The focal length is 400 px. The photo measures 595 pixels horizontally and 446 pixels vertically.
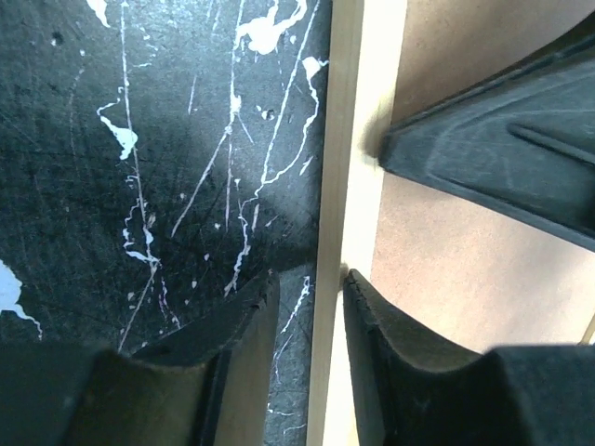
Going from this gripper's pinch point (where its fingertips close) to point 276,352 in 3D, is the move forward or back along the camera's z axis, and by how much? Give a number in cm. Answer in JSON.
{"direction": "forward", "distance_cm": 2.2}

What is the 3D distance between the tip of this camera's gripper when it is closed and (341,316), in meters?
0.026

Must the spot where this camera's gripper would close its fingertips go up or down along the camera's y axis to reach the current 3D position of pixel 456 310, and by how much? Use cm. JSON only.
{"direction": "down", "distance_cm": 3.1}

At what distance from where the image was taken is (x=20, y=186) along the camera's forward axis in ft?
0.321

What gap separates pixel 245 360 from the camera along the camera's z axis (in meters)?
0.083

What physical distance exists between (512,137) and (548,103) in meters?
0.013

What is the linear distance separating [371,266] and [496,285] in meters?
0.118

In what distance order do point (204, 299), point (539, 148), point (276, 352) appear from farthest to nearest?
point (276, 352)
point (204, 299)
point (539, 148)

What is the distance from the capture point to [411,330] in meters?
0.086

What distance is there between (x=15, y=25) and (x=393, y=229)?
0.435 feet

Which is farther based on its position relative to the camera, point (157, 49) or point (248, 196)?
point (248, 196)

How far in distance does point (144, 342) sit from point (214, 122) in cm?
7.6

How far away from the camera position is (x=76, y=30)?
0.090m

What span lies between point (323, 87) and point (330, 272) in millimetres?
67

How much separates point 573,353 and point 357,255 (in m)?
0.117

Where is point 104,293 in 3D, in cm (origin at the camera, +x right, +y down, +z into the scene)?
(-5.7, 2.1, 12.0)

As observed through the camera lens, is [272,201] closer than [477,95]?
No

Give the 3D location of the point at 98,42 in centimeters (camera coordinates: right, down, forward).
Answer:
(-4.5, -4.1, 9.3)

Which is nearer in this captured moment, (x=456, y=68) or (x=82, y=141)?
(x=82, y=141)

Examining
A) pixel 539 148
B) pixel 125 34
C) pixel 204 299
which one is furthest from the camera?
pixel 204 299

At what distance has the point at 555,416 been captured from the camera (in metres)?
0.029

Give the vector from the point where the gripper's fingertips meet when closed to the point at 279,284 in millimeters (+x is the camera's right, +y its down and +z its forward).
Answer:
(-11, 4, 2)

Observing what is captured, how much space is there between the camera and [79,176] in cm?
10.3

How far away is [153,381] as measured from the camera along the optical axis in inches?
1.72

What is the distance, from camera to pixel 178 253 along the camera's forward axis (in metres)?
0.127

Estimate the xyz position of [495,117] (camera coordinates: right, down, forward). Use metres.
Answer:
(0.056, -0.030, 0.111)

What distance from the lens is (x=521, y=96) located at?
0.107m
